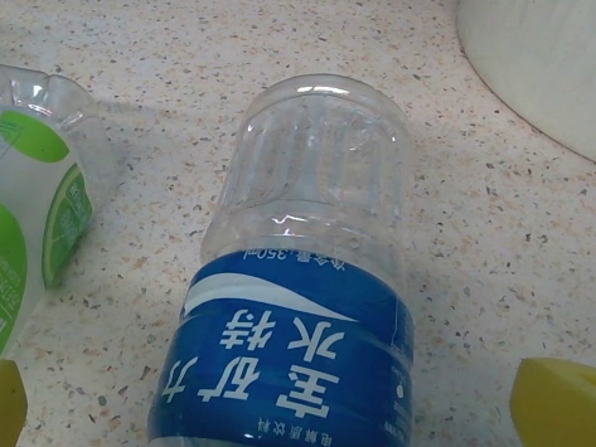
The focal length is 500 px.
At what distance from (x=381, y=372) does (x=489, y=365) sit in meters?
0.075

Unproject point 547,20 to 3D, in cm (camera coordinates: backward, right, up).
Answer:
(-21.2, 10.5, 8.6)

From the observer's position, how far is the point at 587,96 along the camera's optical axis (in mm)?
214

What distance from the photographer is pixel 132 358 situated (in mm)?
165

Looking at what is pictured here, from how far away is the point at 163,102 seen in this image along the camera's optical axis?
23.8cm

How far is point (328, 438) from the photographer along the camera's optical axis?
105 mm

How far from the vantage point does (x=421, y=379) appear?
0.171m

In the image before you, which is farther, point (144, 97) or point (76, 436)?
point (144, 97)

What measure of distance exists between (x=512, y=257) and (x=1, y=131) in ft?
0.622

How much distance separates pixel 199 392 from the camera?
0.110 metres

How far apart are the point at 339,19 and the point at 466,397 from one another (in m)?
0.220

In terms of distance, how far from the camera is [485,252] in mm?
203

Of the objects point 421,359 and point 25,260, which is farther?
point 421,359

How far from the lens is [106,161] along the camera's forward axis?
0.188 metres

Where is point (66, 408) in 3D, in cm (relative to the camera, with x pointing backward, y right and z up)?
(-15.3, -7.4, -5.9)

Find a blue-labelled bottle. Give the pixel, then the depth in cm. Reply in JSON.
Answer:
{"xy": [296, 322], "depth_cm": 11.8}

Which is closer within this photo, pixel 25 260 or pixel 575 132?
pixel 25 260

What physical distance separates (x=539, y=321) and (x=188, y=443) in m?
0.138
